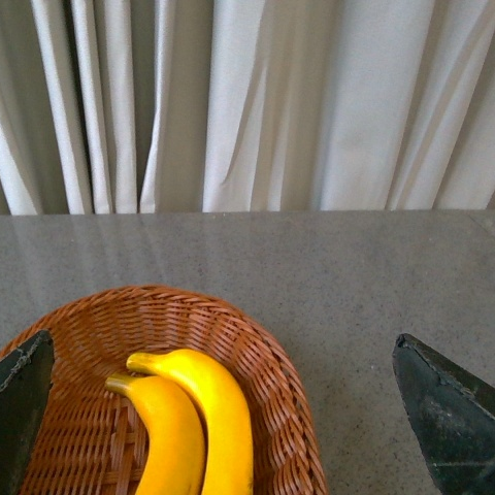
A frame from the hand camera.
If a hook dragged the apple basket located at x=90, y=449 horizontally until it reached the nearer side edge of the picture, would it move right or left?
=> Left
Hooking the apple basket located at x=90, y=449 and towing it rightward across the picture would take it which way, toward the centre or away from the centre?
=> Toward the centre
